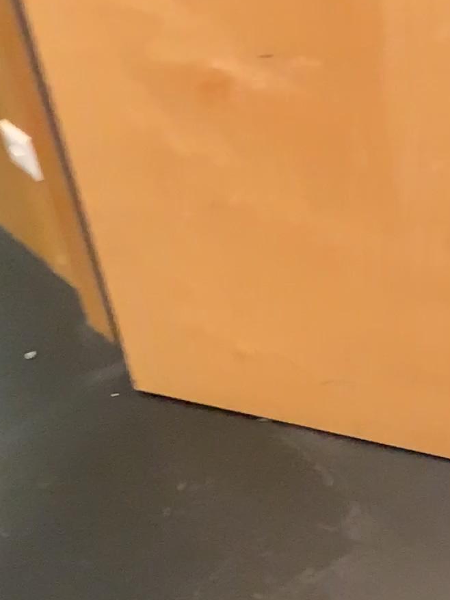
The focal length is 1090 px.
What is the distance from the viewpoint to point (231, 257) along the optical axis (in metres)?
1.56

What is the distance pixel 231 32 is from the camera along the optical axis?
4.27ft

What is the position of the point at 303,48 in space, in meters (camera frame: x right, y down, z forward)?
(0.09, -0.29, 1.28)

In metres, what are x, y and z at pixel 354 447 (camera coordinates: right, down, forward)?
(0.21, 0.23, 1.71)

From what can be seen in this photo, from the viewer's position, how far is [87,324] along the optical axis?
1974 millimetres

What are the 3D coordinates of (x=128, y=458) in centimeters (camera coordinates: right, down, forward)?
(-16, 26, 176)

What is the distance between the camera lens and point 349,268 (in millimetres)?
1483

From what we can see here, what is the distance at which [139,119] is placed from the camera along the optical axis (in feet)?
4.76

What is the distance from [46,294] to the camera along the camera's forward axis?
2100 millimetres

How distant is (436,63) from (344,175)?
209mm

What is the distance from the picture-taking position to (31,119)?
1.76 m

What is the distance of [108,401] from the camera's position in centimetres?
187

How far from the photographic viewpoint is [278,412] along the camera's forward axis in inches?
68.9
